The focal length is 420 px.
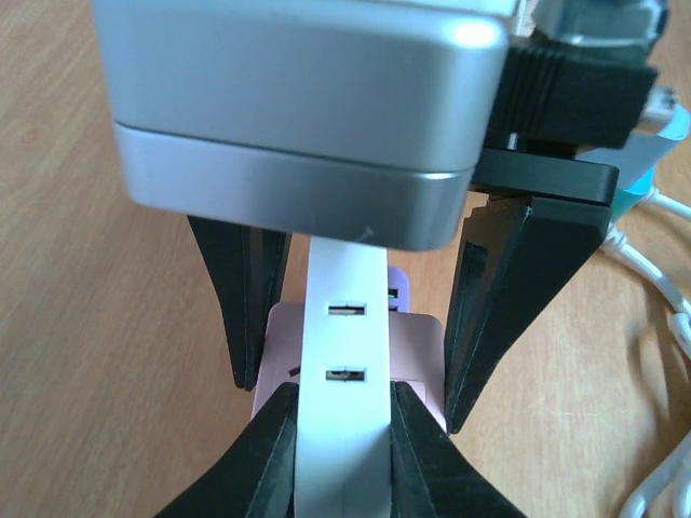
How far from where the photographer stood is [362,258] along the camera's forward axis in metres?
0.091

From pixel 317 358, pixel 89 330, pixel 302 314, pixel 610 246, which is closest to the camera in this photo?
pixel 317 358

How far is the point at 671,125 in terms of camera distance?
209 millimetres

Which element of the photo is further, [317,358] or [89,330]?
[89,330]

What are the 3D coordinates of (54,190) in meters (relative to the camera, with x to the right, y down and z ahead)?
(-0.183, -0.042, 0.267)

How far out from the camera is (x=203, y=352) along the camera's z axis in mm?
224

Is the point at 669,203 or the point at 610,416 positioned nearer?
the point at 610,416

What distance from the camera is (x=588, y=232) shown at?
0.095 meters

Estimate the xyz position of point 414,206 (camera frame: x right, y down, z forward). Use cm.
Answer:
(0.8, -0.5, 4.4)

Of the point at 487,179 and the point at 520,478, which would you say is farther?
the point at 520,478

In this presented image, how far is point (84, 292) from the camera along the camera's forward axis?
0.237 meters

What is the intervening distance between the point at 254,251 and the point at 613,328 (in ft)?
0.718

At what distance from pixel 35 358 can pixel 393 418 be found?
0.222 m

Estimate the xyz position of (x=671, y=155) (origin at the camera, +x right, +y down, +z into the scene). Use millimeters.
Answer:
(233, -71, 296)

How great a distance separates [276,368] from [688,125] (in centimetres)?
23.2

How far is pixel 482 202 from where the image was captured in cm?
27.0

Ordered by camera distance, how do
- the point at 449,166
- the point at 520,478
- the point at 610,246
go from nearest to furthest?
1. the point at 449,166
2. the point at 520,478
3. the point at 610,246

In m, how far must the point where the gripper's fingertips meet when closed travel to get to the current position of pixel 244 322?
0.043

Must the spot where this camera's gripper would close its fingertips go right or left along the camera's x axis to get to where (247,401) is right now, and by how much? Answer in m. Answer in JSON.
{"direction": "left", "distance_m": 0.048}

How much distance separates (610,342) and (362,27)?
0.255 meters

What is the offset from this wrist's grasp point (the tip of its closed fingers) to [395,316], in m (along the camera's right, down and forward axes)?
(0.018, -0.013, 0.050)

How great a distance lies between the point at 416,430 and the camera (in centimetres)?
7.2

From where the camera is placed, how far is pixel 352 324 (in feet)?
0.274

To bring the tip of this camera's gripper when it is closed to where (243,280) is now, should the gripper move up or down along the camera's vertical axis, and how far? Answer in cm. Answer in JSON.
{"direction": "up", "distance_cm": 2.7}

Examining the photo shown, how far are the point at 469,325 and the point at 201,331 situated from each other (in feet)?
0.522

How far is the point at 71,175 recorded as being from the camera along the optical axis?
0.272m

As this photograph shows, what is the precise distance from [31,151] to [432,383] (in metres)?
0.299
